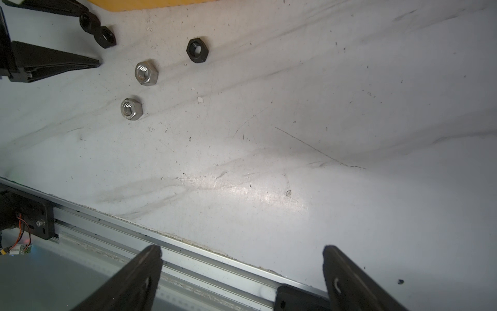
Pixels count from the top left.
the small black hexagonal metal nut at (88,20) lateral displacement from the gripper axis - 20.7 cm left
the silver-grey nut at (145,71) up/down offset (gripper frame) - 7.8 cm up
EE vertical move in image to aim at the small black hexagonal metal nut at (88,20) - Up
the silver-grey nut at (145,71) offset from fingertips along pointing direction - 18.0 cm
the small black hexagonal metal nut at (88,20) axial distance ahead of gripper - 21.7 cm
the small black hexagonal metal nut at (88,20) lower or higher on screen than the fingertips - Higher
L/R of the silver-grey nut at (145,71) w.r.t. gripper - Left
